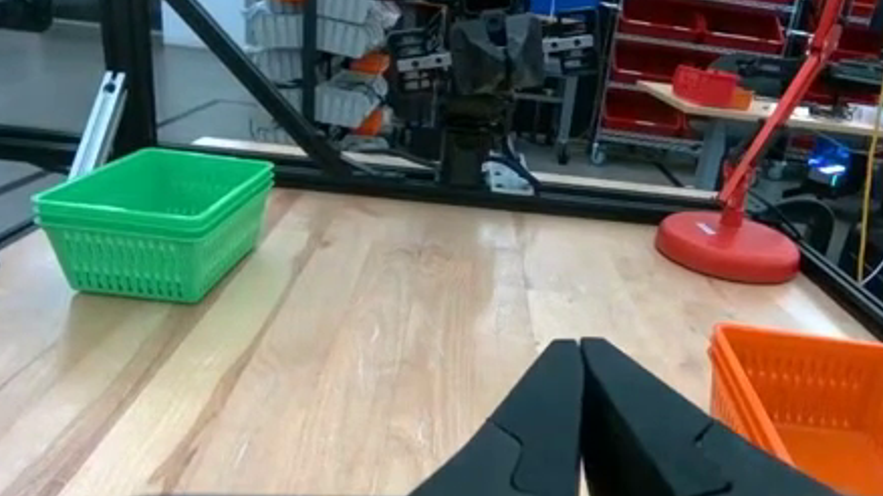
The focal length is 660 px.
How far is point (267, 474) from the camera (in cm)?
31.7
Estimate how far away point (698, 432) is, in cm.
7.1
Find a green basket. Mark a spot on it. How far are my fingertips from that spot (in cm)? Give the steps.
Where the fingertips would meet: at (578, 364), depth ≈ 10.9 cm
Green basket: at (150, 224), depth ≈ 42.2 cm
Forward = object depth - fingertip depth = 42.2 - 10.9 = 31.3 cm
Right of the fingertips ≈ -24.6 cm
Down from the fingertips ≈ -3.6 cm
Distance = √(forward² + right² + down²) = √(31.3² + (-24.6)² + (-3.6)²) = 40.0 cm
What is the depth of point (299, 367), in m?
0.405
